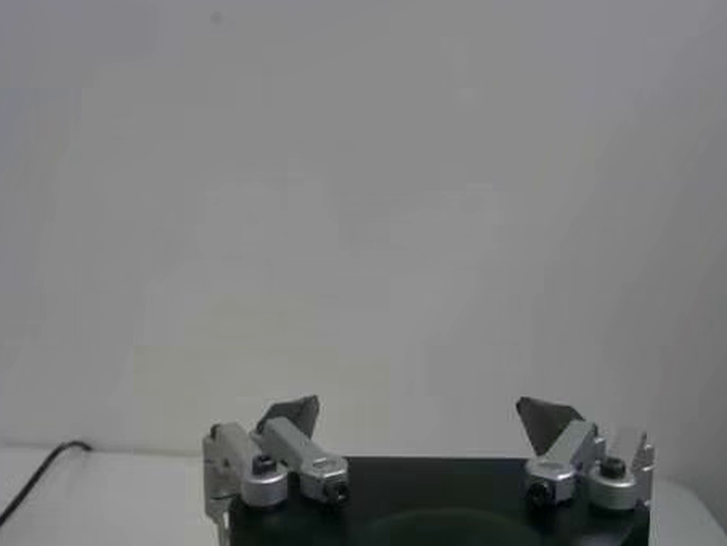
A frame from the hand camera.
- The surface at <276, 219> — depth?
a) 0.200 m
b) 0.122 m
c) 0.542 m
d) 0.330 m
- c
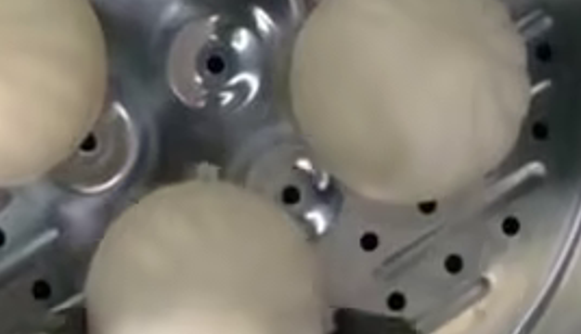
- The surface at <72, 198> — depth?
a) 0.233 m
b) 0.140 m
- a
